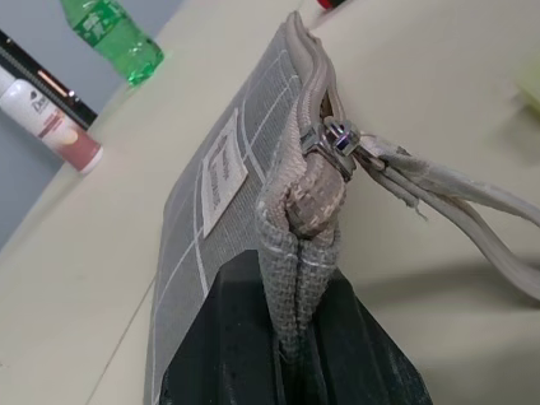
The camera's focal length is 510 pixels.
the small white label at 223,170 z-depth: 17.0 centimetres
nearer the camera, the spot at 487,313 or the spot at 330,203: the spot at 330,203
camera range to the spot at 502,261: 11.0 centimetres
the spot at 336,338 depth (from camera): 6.5 centimetres
